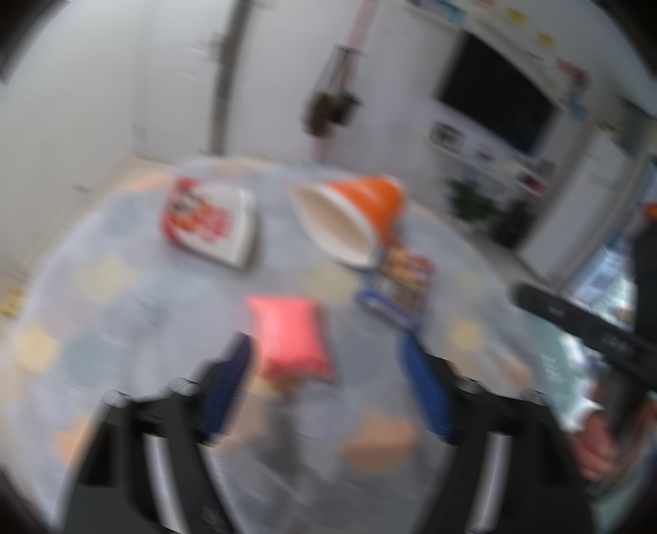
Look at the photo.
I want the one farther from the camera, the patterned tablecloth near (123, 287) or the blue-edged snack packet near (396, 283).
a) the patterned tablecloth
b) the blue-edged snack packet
b
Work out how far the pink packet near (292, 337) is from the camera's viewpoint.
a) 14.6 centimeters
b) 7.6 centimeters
a
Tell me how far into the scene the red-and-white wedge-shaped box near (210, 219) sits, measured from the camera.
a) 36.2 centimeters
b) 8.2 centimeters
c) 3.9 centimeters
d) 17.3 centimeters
d
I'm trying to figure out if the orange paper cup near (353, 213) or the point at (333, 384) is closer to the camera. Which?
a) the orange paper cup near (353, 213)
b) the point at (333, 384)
b
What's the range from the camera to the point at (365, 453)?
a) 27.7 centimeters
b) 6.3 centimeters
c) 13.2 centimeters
c
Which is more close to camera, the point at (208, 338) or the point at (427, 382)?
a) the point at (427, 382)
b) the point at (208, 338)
a
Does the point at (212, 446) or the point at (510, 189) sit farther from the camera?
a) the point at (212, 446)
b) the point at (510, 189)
b
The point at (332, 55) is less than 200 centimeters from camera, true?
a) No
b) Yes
b
